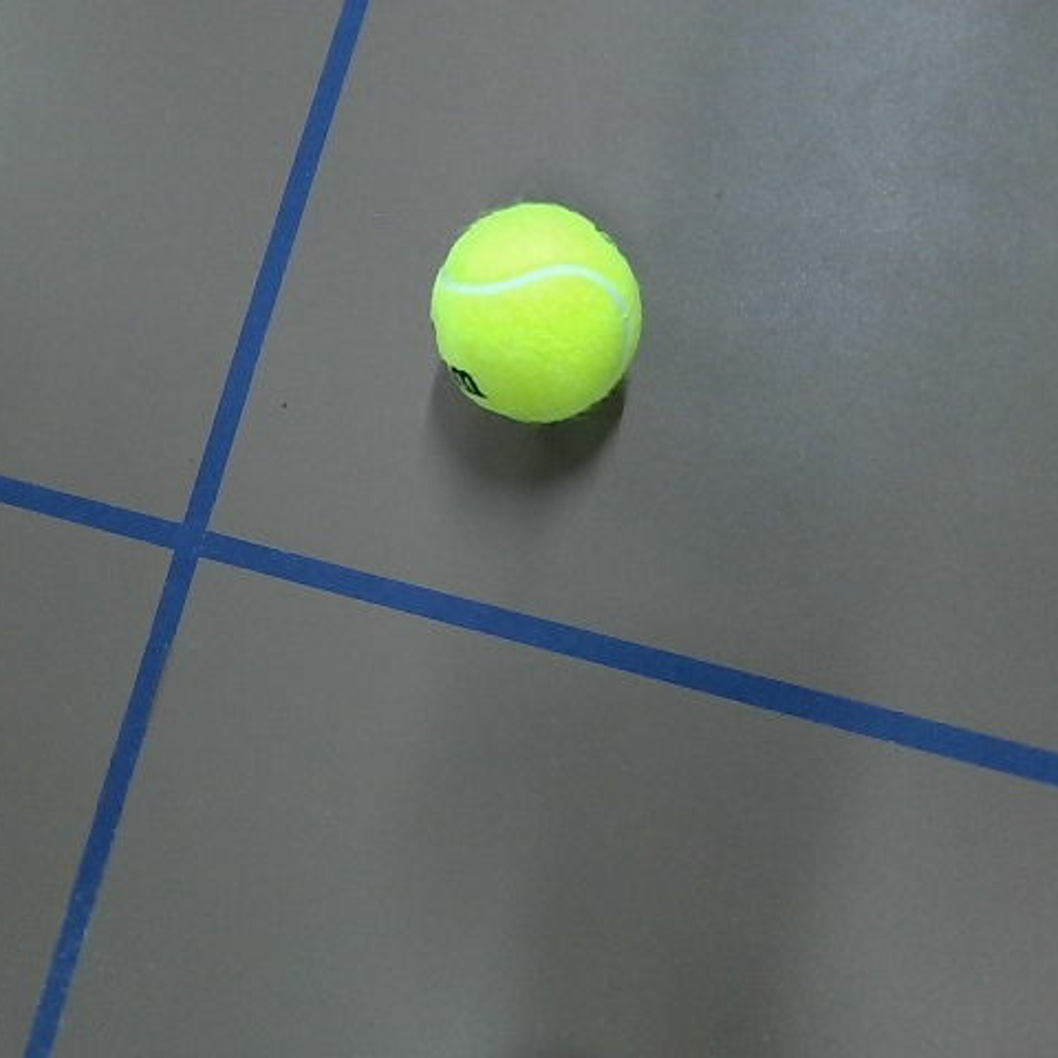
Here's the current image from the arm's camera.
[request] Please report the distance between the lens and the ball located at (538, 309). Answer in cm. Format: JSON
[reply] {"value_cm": 30}
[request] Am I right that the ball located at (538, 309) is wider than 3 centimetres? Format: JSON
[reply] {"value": true}
